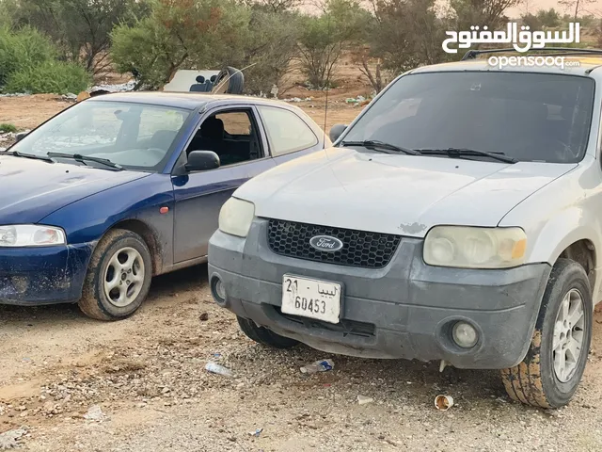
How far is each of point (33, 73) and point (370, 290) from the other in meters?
24.7

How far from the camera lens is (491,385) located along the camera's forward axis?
14.5 feet

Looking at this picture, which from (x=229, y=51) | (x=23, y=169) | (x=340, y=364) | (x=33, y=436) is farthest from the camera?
(x=229, y=51)

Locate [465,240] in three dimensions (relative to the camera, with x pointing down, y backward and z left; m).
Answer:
(0.07, -3.63, -0.75)

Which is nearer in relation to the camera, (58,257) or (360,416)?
(360,416)

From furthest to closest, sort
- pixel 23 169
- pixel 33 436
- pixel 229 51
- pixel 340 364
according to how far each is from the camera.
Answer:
pixel 229 51 > pixel 23 169 > pixel 340 364 > pixel 33 436

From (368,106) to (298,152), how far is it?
174cm

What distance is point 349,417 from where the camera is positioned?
399cm

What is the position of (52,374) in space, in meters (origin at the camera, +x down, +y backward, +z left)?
(0.84, -4.50, 1.42)

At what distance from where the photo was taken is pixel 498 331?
11.7ft

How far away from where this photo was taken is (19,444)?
3645mm

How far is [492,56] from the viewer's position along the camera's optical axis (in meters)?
5.76

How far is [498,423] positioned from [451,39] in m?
28.4

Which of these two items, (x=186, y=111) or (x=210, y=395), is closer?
(x=210, y=395)

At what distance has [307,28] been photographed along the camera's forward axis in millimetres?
32344

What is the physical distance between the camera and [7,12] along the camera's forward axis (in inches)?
1428

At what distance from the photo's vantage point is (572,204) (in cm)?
405

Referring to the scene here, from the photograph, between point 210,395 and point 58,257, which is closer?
point 210,395

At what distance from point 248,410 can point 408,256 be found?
1190mm

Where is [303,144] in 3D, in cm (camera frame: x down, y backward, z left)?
(-75, -727, -2)

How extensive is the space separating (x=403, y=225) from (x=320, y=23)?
30119 millimetres

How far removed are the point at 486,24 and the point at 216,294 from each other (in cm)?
2768

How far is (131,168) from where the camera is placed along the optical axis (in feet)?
19.4
